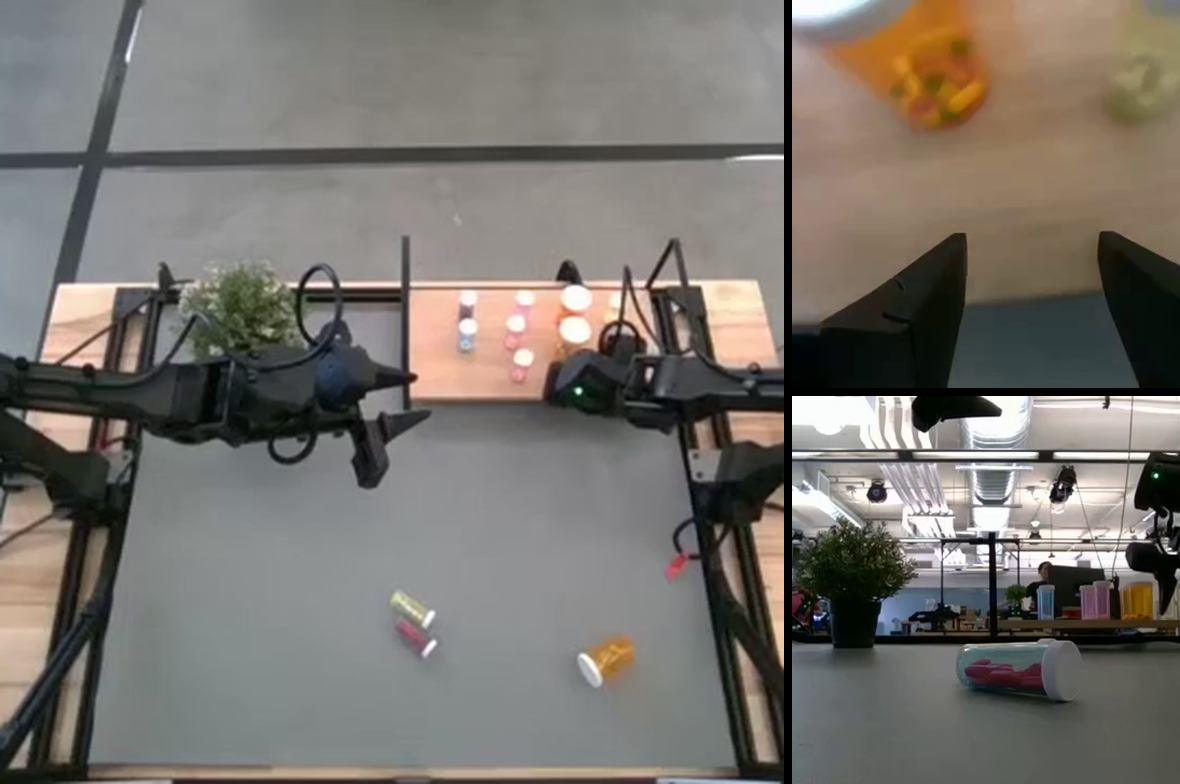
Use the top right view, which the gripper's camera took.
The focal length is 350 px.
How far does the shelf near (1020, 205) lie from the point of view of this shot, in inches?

About 4.6 in from the camera.

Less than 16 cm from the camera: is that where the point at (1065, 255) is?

yes

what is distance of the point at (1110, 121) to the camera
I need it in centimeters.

Depth: 11.5 cm.

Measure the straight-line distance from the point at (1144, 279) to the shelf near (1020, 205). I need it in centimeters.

Estimated: 4.9 cm.

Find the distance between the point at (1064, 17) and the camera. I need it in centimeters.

Roughly 12.6 cm from the viewpoint.

